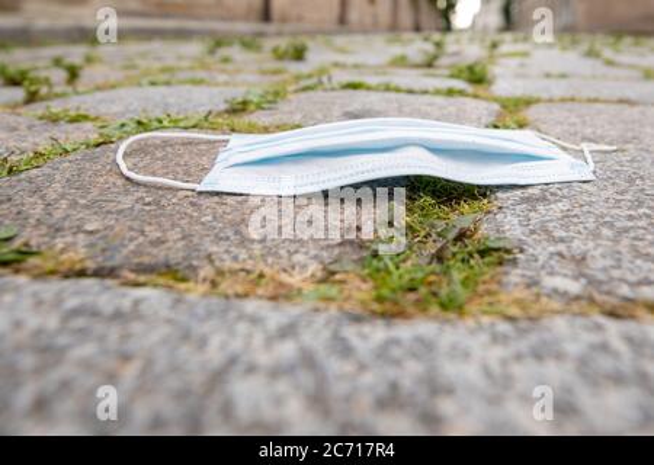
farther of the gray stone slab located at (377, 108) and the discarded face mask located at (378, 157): gray stone slab
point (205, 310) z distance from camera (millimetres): 216
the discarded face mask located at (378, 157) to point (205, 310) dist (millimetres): 119
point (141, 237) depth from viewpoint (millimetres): 251
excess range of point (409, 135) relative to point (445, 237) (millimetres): 49
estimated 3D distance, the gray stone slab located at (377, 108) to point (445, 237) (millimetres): 214
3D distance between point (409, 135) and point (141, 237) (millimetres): 124
